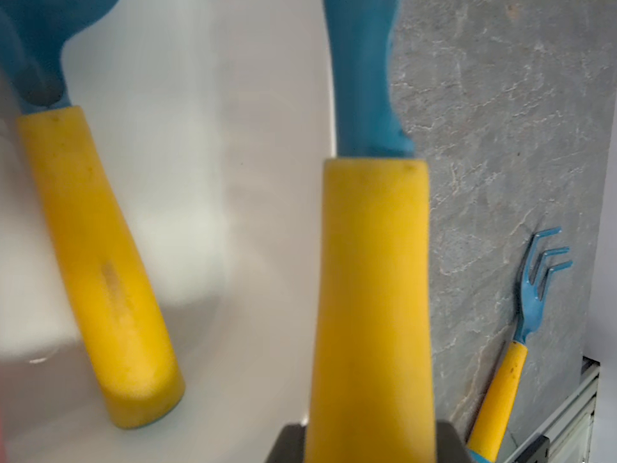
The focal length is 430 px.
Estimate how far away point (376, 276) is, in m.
0.067
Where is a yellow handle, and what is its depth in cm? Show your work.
Location: (106, 281)
Endpoints: (47, 110), (154, 419)
Apparent span = √((154 − 47)² + (419 − 110)²) = 327 px
Real span ≈ 9.8 cm
Distance = focal length × real span ÷ apparent span = 430 × 9.8 ÷ 327 = 12.9 cm
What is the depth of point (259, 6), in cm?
14.9
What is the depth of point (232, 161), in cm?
17.3
